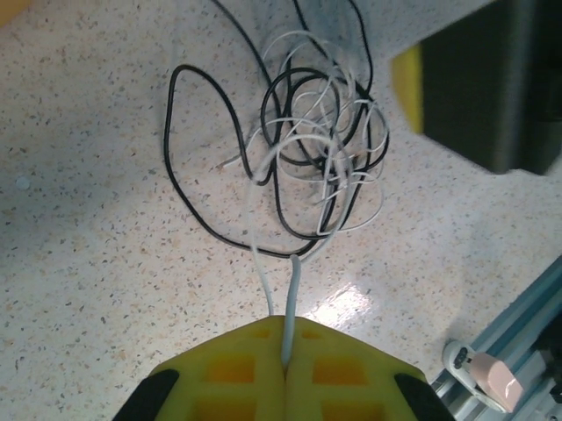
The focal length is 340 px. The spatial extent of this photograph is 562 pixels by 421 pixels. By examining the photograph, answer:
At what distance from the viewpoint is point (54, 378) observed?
196 mm

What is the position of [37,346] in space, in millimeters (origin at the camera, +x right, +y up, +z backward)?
(-140, -79, -195)

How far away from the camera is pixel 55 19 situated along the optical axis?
0.21m

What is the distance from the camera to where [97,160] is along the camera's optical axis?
21.4 cm

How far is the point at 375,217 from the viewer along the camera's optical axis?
0.918 ft

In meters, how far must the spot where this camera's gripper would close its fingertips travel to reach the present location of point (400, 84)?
0.11

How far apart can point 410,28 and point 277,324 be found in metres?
0.32

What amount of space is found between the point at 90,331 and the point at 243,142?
15.6 cm

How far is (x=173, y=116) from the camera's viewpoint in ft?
0.76

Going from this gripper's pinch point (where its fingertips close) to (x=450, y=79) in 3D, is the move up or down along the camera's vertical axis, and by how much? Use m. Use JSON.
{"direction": "up", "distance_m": 0.080}

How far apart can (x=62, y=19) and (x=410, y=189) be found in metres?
0.28

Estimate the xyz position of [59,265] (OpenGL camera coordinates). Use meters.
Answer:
(-0.132, -0.033, -0.202)

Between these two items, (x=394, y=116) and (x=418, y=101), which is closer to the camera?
(x=418, y=101)

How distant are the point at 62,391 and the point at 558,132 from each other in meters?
0.27

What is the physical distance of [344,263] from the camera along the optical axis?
0.27 m

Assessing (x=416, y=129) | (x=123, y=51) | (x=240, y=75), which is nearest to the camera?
(x=416, y=129)

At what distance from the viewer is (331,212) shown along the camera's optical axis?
263 millimetres

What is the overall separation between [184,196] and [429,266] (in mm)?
212

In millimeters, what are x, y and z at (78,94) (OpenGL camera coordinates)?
(-128, 73, -214)

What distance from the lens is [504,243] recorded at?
32.6 centimetres

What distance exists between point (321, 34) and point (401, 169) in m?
0.13

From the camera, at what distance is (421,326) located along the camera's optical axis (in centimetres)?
28.5

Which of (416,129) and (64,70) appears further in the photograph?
(64,70)

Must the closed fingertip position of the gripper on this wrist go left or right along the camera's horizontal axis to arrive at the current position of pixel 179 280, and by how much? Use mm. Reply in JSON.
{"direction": "left", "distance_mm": 68}

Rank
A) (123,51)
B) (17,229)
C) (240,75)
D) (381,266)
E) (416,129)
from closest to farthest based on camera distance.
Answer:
(416,129)
(17,229)
(123,51)
(240,75)
(381,266)

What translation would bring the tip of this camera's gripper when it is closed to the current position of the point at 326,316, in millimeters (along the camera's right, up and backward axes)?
(33, -46, -164)

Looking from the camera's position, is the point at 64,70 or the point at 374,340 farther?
the point at 374,340
